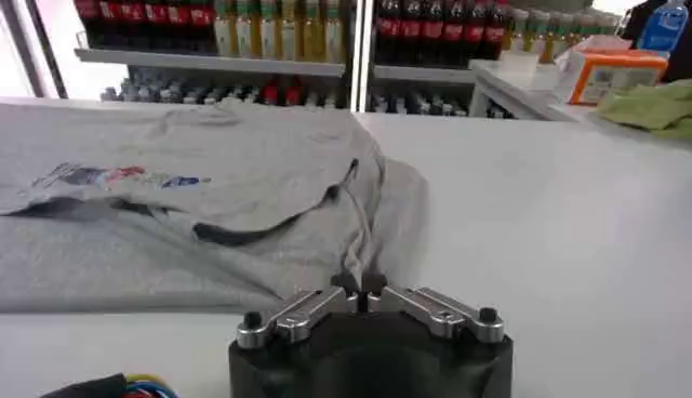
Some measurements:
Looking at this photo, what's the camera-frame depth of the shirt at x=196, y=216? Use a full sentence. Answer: The range from the camera to the shirt at x=196, y=216 is 0.258 m.
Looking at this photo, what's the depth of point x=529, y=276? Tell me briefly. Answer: The range from the camera to point x=529, y=276 is 0.248 m.
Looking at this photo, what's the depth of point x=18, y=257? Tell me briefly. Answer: The range from the camera to point x=18, y=257 is 0.231 m.
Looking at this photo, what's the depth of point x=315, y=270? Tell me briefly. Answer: The range from the camera to point x=315, y=270 is 0.227 m.
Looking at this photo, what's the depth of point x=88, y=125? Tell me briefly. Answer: The range from the camera to point x=88, y=125 is 0.418 m.
